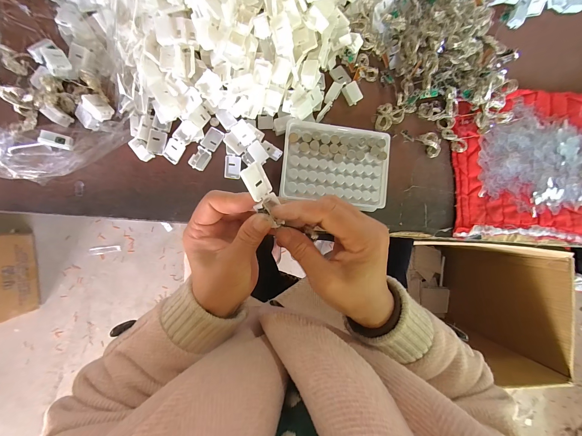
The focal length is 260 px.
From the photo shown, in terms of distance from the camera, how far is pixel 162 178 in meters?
0.32

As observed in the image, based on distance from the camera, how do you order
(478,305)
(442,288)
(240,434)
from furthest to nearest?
(442,288) → (478,305) → (240,434)

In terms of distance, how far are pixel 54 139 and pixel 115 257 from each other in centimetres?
83.8

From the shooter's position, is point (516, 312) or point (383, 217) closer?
point (383, 217)

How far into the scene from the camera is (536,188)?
15.05 inches

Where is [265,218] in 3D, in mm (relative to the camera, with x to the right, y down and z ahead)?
(-20, 1, 206)

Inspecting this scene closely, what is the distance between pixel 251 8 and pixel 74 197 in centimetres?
29.5

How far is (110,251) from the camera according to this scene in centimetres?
98.0

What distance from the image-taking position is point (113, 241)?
978 millimetres

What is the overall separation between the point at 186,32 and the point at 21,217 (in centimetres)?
113.5

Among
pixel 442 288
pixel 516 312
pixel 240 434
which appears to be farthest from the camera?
pixel 442 288

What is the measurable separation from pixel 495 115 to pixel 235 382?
465 millimetres

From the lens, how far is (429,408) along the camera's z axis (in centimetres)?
19.0

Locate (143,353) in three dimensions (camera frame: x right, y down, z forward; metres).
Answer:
(-0.142, 0.131, 0.254)

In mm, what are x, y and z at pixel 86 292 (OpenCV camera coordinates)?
(-756, 276, 971)

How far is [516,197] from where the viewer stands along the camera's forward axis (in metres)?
0.38

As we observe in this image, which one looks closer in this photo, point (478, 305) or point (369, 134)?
point (369, 134)

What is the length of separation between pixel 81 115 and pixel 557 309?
3.476 feet

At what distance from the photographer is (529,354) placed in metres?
0.78

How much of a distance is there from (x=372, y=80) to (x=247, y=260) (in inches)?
12.03

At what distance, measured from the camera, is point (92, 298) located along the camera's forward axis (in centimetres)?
97.0

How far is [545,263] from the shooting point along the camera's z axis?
70.3 centimetres
